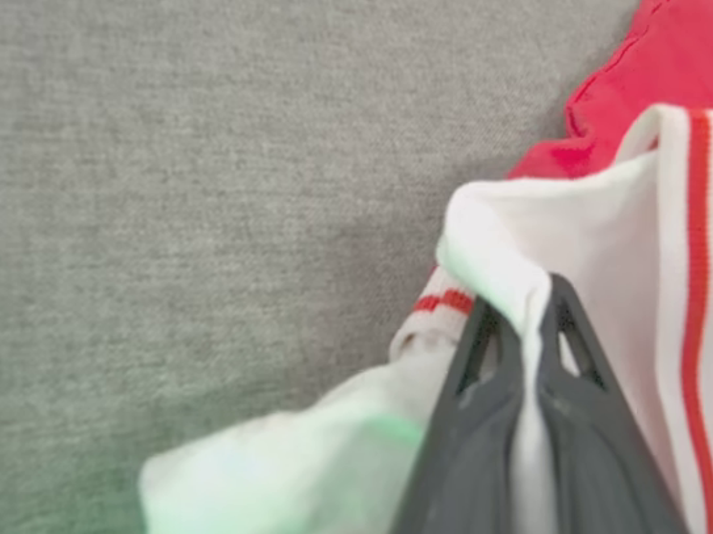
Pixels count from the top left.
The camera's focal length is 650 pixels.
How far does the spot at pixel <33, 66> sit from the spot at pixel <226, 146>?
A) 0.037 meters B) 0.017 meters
A

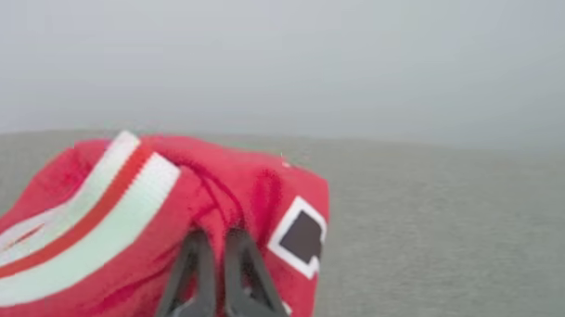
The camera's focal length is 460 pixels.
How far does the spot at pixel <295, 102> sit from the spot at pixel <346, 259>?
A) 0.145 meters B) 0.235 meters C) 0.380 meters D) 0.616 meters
B

